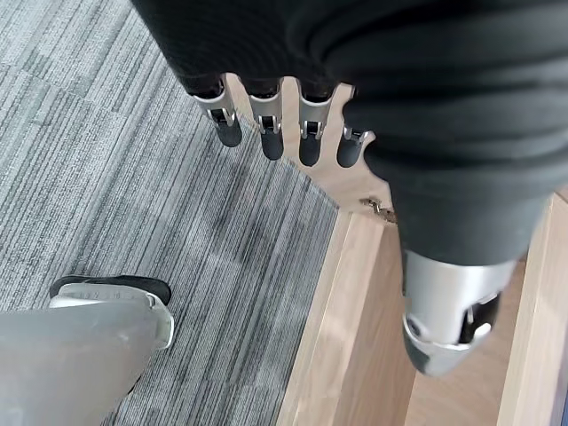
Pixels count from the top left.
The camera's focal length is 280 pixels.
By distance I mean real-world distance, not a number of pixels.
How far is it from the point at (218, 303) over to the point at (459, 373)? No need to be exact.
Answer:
59 cm
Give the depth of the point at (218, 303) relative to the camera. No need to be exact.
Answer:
59 cm
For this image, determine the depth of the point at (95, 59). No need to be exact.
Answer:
49 cm
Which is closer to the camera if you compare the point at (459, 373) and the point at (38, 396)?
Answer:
the point at (38, 396)
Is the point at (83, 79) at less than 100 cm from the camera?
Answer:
yes
